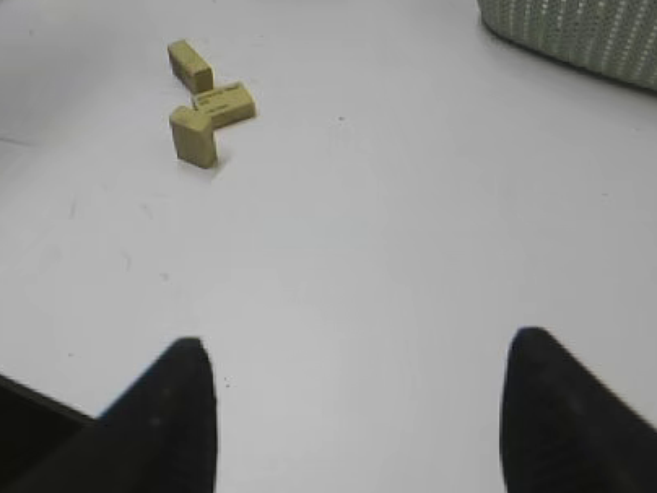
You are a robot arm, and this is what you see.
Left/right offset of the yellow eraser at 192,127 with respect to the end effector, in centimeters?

left 8.6 centimeters

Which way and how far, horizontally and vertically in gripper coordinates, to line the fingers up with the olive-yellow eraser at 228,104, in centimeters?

left 7.2 centimeters, down 5.4 centimeters

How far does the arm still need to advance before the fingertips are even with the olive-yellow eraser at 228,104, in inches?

14.0 inches

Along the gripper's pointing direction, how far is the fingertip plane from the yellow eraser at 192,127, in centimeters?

31.6 centimeters

